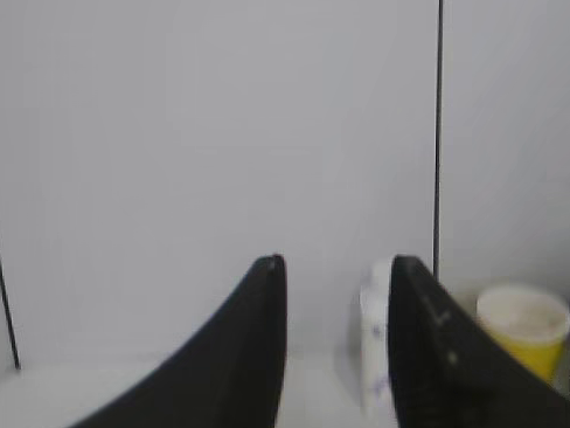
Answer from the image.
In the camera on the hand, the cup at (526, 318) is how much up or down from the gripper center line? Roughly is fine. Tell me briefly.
Roughly 24 cm down.
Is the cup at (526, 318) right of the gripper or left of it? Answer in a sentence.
The answer is right.
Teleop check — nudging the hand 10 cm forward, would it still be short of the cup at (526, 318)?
Yep.
